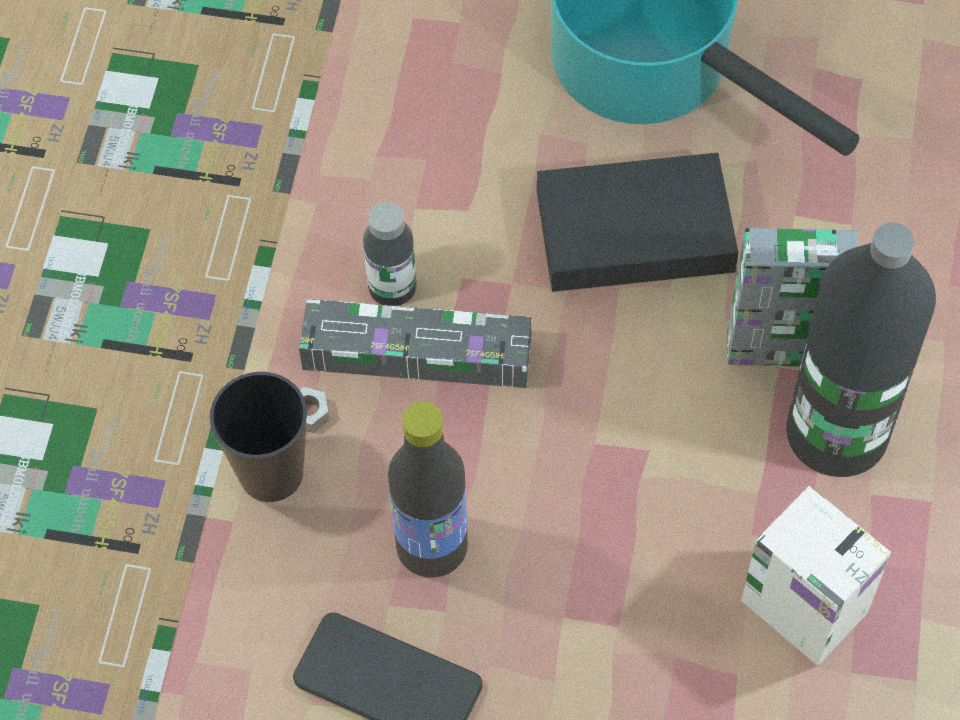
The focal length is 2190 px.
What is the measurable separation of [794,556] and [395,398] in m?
0.397

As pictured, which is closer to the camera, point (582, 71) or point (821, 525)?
point (821, 525)

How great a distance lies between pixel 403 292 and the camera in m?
1.919

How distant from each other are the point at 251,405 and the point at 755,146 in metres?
0.539

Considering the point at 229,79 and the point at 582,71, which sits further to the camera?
the point at 229,79

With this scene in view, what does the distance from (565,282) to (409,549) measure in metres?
0.301

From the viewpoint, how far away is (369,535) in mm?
1830

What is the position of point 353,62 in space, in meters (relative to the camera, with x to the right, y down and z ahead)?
(-0.119, -0.280, 2.062)

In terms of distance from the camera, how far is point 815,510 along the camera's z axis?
1698 millimetres

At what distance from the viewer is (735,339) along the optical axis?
1.862 m

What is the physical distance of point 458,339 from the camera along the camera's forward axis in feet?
6.146

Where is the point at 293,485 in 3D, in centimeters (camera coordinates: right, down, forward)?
(-15.6, 10.5, 183.3)

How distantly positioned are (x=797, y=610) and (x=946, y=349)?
319mm

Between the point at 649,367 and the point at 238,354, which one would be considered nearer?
the point at 649,367

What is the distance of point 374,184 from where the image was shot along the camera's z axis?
1.996m

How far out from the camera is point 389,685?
175.8 centimetres

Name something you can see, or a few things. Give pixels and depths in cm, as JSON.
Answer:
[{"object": "box", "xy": [636, 222], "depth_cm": 193.2}, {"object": "phone", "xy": [383, 675], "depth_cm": 176.2}]

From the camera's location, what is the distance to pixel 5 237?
2804 millimetres
